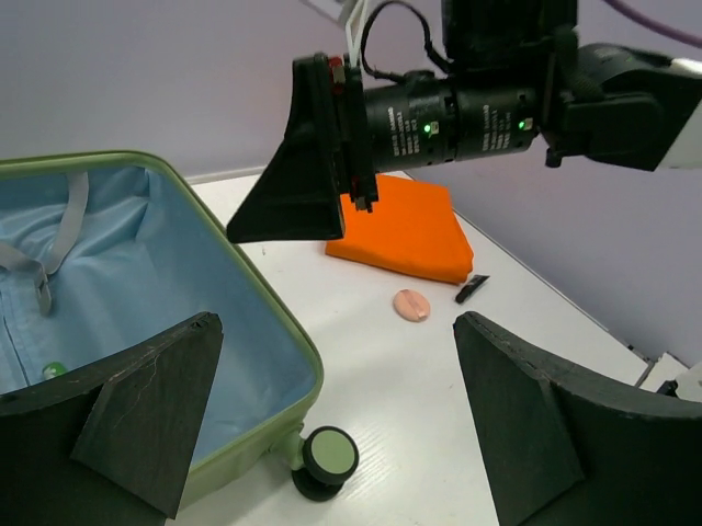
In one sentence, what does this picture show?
A robot arm with a black gripper reaches over a white table holding an open green suitcase with a light blue lining, a folded orange cloth and a couple of small items.
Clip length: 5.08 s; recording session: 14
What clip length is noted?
5.08 s
Depth to the caster wheel at column 329, row 458, please. (Unit: centimetres) Answer in a sentence.
Its depth is about 40.6 centimeters.
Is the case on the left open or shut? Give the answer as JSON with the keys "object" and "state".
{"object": "case", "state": "open"}
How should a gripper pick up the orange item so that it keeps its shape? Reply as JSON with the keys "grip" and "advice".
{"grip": "gentle pinch through all the layers", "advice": "Hold every layer together, lift slowly and keep it level so it does not come unfolded."}
